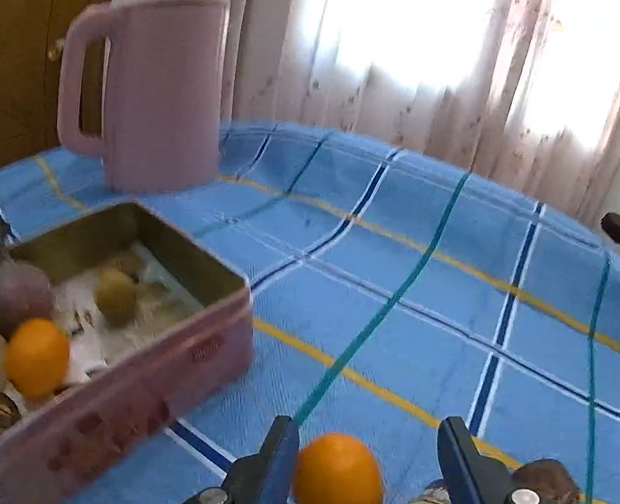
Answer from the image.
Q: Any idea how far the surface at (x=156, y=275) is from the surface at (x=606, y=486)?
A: Best guess: 0.307 metres.
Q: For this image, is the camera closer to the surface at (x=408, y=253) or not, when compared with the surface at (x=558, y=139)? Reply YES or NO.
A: YES
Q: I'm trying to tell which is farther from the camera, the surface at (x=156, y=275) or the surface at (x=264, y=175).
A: The more distant is the surface at (x=264, y=175).
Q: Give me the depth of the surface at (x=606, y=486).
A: About 0.122 metres from the camera.
